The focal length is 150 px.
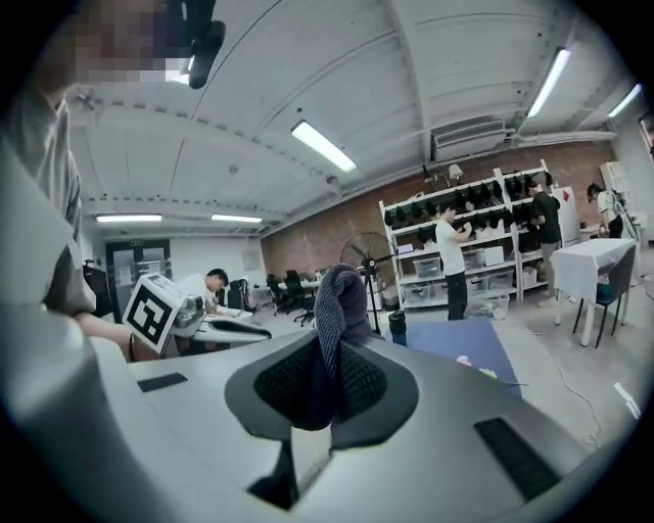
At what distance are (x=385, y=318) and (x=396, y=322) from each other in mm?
1164

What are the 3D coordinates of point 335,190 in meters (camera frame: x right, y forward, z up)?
(0.194, 3.375, 1.524)

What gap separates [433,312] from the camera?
2.163 m

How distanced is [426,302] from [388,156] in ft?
9.112

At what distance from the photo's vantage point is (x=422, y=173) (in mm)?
2597

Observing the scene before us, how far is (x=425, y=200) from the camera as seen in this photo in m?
2.155

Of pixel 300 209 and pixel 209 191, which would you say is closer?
pixel 209 191

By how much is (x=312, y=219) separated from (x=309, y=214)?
16.7 cm

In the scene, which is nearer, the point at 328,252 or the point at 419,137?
the point at 419,137

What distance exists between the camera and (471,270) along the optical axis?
1847 millimetres

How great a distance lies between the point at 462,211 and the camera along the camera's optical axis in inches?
75.81

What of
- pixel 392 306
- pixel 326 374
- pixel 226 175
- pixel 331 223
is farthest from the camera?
pixel 331 223

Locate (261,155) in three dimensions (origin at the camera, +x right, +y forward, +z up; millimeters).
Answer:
(-918, 1834, 1410)

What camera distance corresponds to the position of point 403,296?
2.520 meters

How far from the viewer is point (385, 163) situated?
2861 millimetres

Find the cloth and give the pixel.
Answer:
(336, 299)

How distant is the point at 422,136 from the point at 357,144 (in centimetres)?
112.0

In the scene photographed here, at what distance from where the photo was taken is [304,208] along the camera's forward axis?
4.352m
